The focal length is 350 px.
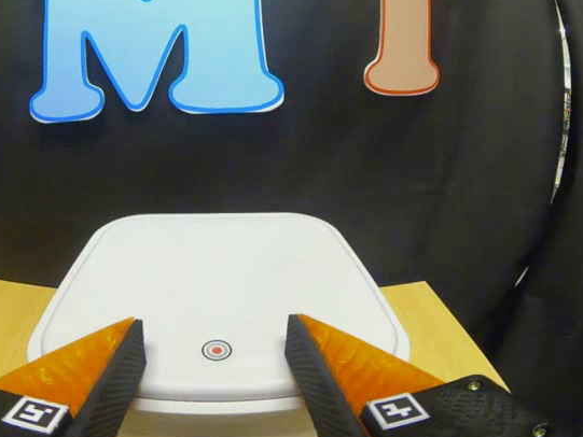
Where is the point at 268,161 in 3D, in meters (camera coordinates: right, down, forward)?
(-0.030, -0.087, 0.464)

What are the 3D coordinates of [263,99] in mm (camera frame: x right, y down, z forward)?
(-30, -164, 396)

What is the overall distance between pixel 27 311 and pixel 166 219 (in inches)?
15.52

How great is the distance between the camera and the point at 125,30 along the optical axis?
0.318 meters

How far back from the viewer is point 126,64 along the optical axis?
13.33 inches

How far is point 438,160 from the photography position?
536mm

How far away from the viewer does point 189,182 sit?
450 millimetres

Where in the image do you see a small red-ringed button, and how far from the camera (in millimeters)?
(216,349), 152 millimeters

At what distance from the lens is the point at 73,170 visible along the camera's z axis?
40.0 centimetres

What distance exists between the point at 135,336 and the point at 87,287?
78 millimetres

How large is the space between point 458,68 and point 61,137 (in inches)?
24.31

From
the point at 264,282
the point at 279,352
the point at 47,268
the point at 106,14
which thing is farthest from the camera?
the point at 47,268

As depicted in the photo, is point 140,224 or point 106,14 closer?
point 140,224

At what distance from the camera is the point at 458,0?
1.334 feet

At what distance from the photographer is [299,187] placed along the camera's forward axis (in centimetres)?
49.7

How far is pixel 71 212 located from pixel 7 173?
5.01 inches

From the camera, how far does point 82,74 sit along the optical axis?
1.090 ft

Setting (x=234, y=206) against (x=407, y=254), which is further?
(x=407, y=254)
